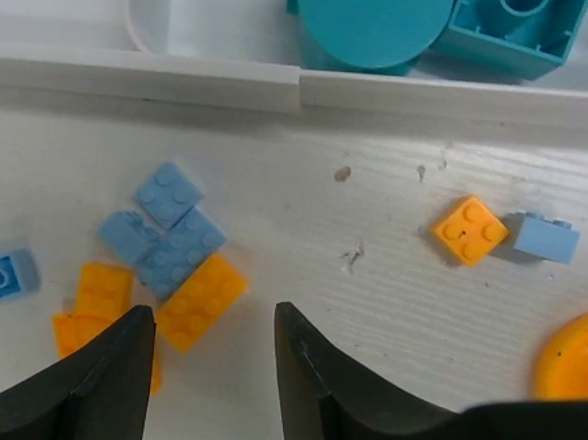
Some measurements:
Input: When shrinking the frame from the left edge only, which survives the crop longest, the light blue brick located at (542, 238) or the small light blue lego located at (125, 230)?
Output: the light blue brick
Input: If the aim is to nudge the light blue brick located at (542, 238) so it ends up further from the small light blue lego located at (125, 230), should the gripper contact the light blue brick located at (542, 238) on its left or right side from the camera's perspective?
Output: left
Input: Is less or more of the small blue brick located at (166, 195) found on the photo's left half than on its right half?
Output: more
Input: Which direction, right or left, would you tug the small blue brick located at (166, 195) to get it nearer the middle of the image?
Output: right
